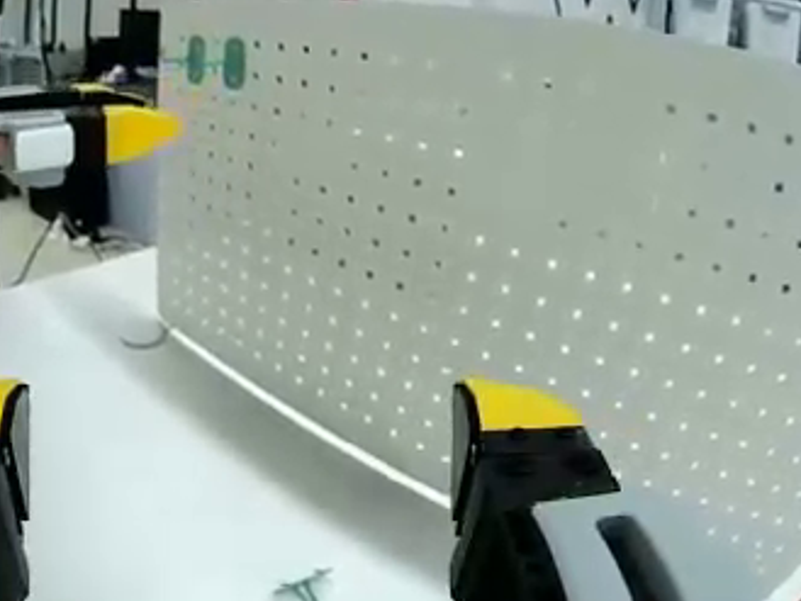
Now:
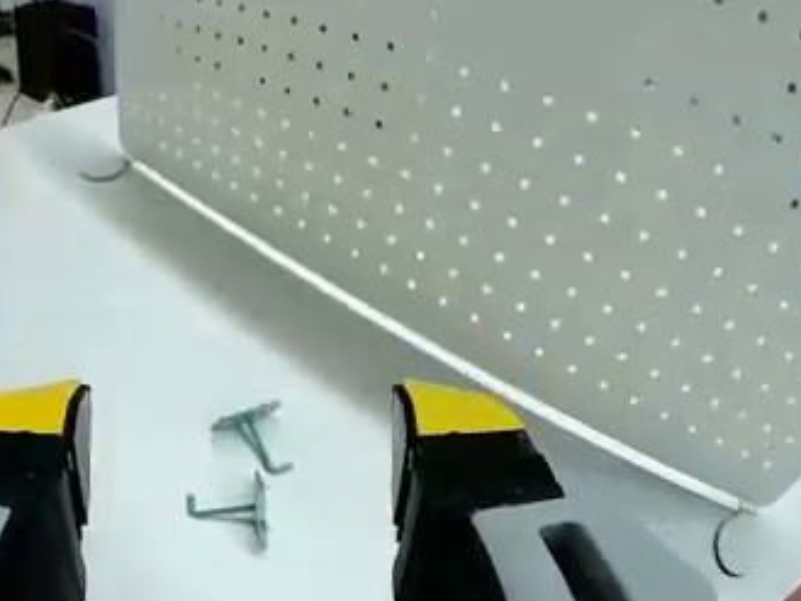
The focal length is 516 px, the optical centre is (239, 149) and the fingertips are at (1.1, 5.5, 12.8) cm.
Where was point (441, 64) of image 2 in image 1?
[459, 236]
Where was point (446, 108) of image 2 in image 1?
[463, 274]
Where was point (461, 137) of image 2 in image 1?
[475, 298]
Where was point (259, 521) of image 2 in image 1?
out of view
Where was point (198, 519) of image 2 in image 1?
out of view
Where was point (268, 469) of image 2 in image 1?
out of view
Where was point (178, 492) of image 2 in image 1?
out of view
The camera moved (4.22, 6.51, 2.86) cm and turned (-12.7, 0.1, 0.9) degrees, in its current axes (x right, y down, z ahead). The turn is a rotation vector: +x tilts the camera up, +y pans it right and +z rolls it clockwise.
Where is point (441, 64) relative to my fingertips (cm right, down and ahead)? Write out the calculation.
In image 1: (459, 236)
Lens distortion: too large to triangulate
Estimated depth ≈ 27.6 cm
Right of the camera ≈ 11.6 cm
Down from the camera ≈ -4.9 cm
From the fingertips = (right, down, depth) - fingertips = (11.6, -4.9, 27.6) - (1.1, 5.5, 12.8) = (10.5, -10.4, 14.8) cm
Between the fingers? no
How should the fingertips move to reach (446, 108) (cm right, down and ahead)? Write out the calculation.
In image 1: (463, 274)
Lens distortion: too large to triangulate
Estimated depth ≈ 28.1 cm
Right of the camera ≈ 12.0 cm
Down from the camera ≈ -2.4 cm
From the fingertips = (right, down, depth) - fingertips = (12.0, -2.4, 28.1) - (1.1, 5.5, 12.8) = (10.9, -7.9, 15.3) cm
Between the fingers? no
